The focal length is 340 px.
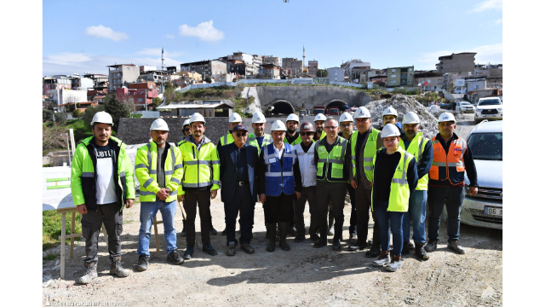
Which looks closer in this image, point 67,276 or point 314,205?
point 67,276

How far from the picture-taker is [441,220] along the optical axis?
6.60 metres

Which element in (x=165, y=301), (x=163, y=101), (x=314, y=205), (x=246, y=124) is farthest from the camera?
(x=163, y=101)

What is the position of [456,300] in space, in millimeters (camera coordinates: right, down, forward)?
(1990, 1585, 3648)

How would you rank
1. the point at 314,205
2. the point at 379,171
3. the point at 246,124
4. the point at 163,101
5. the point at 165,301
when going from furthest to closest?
the point at 163,101
the point at 246,124
the point at 314,205
the point at 379,171
the point at 165,301

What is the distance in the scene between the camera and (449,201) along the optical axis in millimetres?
4992

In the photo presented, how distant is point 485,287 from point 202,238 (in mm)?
3724

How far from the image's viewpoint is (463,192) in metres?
4.96

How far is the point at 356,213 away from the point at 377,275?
1299 millimetres

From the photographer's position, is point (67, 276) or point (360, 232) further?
point (360, 232)

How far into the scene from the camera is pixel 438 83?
63.8 m

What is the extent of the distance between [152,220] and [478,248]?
185 inches

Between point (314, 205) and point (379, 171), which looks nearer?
point (379, 171)

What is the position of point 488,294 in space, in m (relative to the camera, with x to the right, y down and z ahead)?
(2.40, 1.57, 3.76)

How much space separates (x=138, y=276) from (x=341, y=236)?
116 inches

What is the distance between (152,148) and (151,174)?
13.3 inches

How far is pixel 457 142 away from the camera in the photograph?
4.89 meters

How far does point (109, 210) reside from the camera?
13.8ft

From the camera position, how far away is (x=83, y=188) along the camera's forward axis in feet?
13.2

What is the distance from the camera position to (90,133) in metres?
35.7

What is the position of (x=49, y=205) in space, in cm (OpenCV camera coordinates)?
(-282, 65, 429)

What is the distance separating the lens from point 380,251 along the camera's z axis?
4.88 meters

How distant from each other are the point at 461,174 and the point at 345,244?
2000 mm
